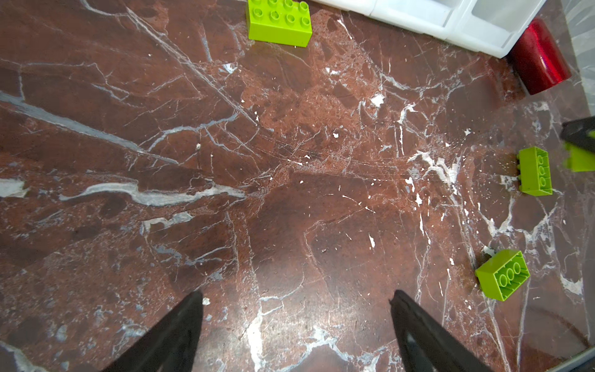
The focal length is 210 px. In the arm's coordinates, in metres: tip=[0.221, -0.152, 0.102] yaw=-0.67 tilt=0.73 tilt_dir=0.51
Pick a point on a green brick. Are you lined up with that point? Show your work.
Green brick: pixel (534, 159)
Spot straight below the gripper: (258, 269)
Offset right in the image ≈ 0.397 m
Offset up in the image ≈ 0.127 m
Image right, in the arm's axes = (cos(yaw), sin(yaw)) = (cos(-0.67), sin(-0.67)) = (0.784, -0.621)
Image up, in the arm's axes = (-sin(yaw), cos(yaw)) = (0.621, 0.784)
Move = offset right × image right + offset up × image up = 0.397 × (0.784, -0.621) + 0.127 × (0.621, 0.784) = (0.390, -0.147) m
New position = tip + move = (0.221, -0.152) + (0.390, -0.147) = (0.611, -0.299) m
Distance to move = √(0.390² + (-0.147)²) = 0.417 m
Lined up (within 0.02 m)? 0.417 ≥ 0.02, so no
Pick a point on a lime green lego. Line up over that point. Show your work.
Lime green lego: pixel (277, 19)
Spot straight below the gripper: (258, 269)
Offset right in the image ≈ 0.006 m
Offset up in the image ≈ 0.216 m
Image right, in the arm's axes = (cos(yaw), sin(yaw)) = (cos(-0.67), sin(-0.67)) = (0.784, -0.621)
Image up, in the arm's axes = (-sin(yaw), cos(yaw)) = (0.621, 0.784)
Move = offset right × image right + offset up × image up = 0.006 × (0.784, -0.621) + 0.216 × (0.621, 0.784) = (0.139, 0.166) m
New position = tip + move = (0.221, -0.152) + (0.139, 0.166) = (0.360, 0.014) m
Distance to move = √(0.139² + 0.166²) = 0.217 m
Lined up before moving (within 0.02 m)? 0.217 ≥ 0.02, so no
